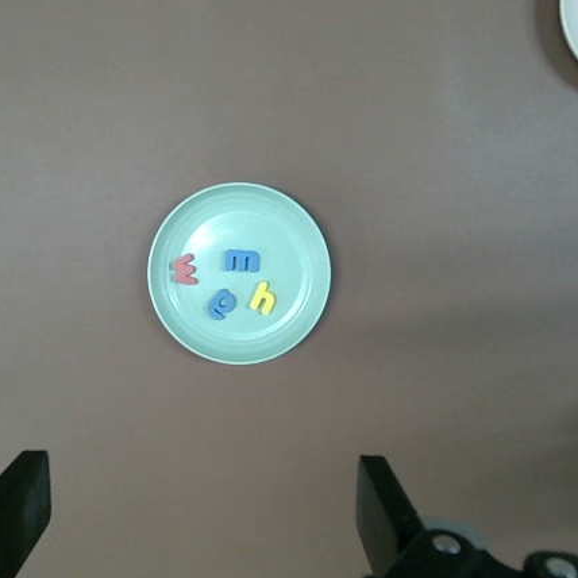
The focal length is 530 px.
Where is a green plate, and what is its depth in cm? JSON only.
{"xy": [301, 320], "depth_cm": 58.2}
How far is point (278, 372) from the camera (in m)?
0.61
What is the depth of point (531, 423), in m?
0.61
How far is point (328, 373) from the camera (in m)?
0.61
